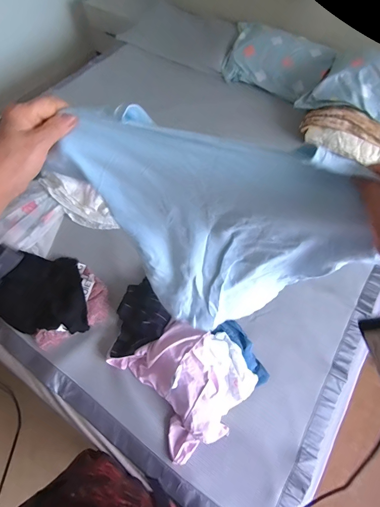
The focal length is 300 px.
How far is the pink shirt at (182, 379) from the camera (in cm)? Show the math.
Endpoints: (162, 334), (227, 434)
Real size ≈ 33.0 cm
Apparent size = sqrt((227 - 162)^2 + (434 - 334)^2) = 119 px
Depth = focal length * real size / apparent size = 300 * 33.0 / 119 = 83.2 cm
